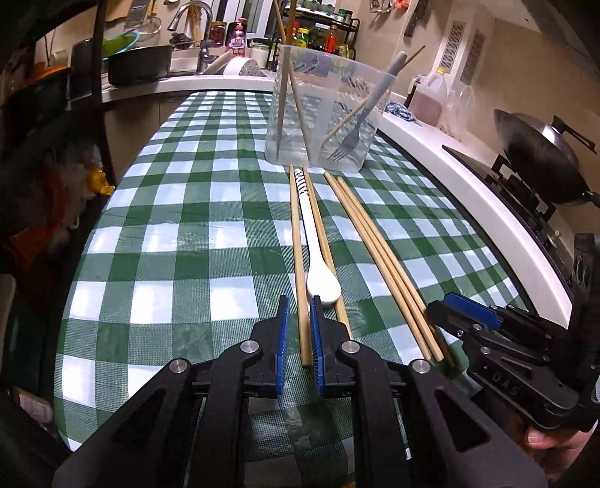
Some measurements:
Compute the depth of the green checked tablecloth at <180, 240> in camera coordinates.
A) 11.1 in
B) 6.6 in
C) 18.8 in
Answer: B
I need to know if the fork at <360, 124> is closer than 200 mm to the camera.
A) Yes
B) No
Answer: B
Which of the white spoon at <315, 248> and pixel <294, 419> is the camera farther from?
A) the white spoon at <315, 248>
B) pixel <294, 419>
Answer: A
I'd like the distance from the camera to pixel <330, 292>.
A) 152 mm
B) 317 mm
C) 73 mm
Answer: A
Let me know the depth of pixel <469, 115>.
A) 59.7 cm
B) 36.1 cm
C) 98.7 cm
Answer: A
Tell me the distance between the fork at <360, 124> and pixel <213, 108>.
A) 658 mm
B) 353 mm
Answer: B
